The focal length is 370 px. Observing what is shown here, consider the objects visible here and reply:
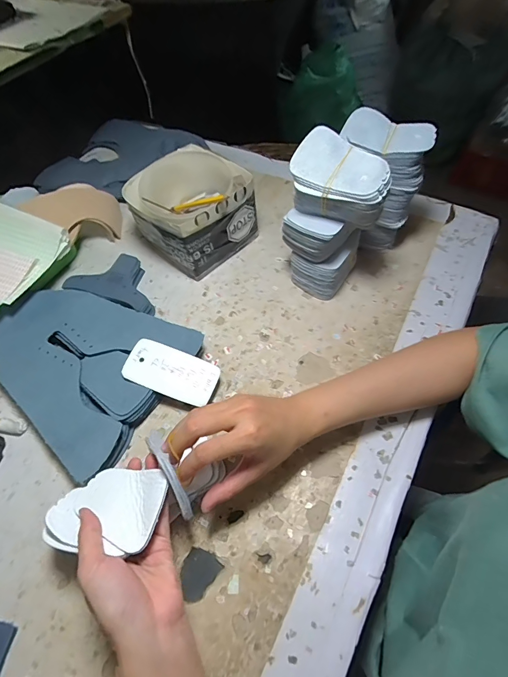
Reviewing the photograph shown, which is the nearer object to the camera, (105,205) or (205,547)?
(205,547)

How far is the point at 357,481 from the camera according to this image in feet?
1.231

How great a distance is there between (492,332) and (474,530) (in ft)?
0.640

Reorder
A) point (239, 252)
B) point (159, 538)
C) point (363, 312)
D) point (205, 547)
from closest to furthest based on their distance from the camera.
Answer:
point (159, 538) < point (205, 547) < point (363, 312) < point (239, 252)

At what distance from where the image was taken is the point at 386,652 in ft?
1.065

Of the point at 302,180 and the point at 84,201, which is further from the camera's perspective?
the point at 84,201

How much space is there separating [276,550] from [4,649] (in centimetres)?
24.9

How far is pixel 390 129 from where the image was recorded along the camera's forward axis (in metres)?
0.427

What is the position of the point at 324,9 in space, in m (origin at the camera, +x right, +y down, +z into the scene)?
(0.339, -1.572, 1.775)

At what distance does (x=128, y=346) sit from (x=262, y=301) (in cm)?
18.1

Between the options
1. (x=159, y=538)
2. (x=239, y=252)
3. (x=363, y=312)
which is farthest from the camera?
(x=239, y=252)

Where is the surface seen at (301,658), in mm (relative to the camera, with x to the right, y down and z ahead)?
(39, 264, 307)

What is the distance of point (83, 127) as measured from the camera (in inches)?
62.83

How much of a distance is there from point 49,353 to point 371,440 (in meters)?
0.383

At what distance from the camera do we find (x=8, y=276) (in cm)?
47.7

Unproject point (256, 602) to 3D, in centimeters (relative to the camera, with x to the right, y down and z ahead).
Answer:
(0.2, 23.3, 32.9)

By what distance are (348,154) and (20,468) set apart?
48.3cm

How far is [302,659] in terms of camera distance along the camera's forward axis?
0.306 m

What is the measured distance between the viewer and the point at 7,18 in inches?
30.27

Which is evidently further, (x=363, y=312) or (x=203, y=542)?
(x=363, y=312)

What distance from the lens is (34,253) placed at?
19.39 inches

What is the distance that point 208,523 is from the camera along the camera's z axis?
14.36 inches

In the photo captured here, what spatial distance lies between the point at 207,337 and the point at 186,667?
1.052 feet
